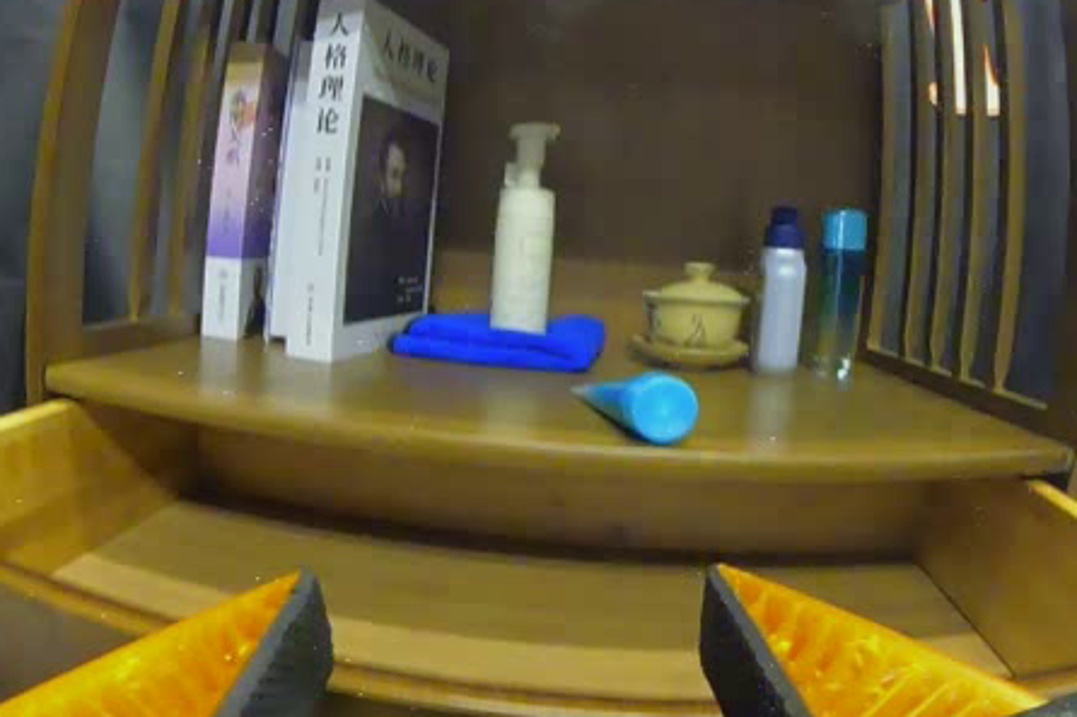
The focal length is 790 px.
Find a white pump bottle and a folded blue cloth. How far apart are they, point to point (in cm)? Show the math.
White pump bottle: pixel (525, 230), depth ≈ 59.6 cm
Folded blue cloth: pixel (501, 341), depth ≈ 54.8 cm
Difference in the image plane ≈ 9.2 cm
Depth difference = 59.6 - 54.8 = 4.8 cm
Total distance = √(difference in the image plane² + depth difference²) = √(9.2² + 4.8²) = 10.4 cm
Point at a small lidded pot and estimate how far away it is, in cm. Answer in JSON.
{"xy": [696, 315], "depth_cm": 56.2}
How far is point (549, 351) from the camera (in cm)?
54.1
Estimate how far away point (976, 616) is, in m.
0.333
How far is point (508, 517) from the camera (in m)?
0.470
